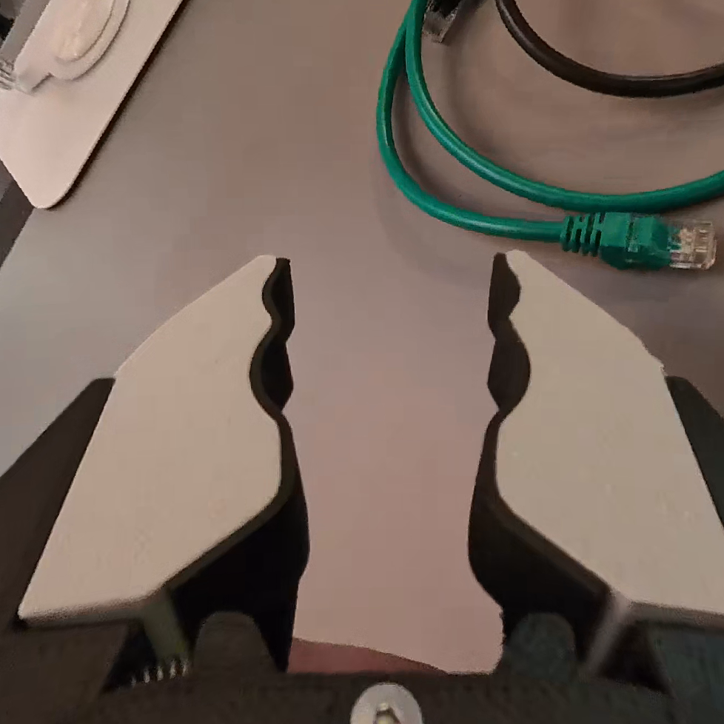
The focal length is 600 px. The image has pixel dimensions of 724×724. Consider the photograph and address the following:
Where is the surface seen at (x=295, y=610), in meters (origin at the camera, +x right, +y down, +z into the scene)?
(-0.022, 0.083, 0.215)

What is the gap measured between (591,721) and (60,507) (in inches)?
2.40

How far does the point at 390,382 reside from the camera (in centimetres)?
21.1

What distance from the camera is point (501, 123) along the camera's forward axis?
0.664 ft

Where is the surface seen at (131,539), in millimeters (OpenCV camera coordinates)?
(-26, 19, 71)

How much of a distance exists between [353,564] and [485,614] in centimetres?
4.9

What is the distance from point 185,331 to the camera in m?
0.102

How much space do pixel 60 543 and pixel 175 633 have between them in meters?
0.017

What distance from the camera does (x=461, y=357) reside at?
0.646 ft

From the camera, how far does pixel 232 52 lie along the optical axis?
29.9 cm

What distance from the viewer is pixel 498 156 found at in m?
0.201

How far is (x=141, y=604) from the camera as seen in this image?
0.214 feet

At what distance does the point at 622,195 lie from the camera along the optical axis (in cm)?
17.4

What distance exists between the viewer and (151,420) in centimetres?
8.6

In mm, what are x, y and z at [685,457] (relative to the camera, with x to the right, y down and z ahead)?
(42, 12, 77)
